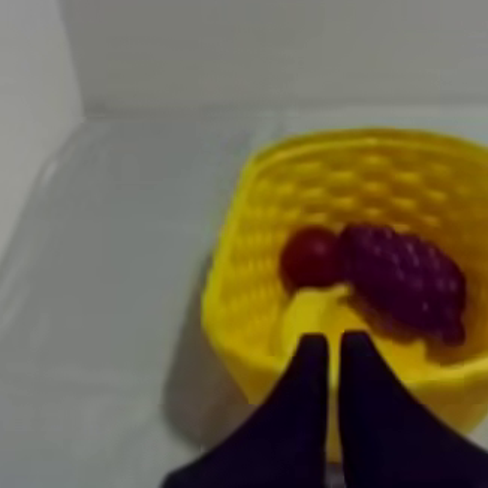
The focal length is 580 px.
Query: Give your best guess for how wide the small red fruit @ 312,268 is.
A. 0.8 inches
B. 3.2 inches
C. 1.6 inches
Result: C.
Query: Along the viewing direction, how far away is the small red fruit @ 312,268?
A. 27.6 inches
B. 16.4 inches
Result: B.
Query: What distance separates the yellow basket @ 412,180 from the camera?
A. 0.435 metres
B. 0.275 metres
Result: A.
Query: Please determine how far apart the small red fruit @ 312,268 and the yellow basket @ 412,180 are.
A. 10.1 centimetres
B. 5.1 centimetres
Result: A.
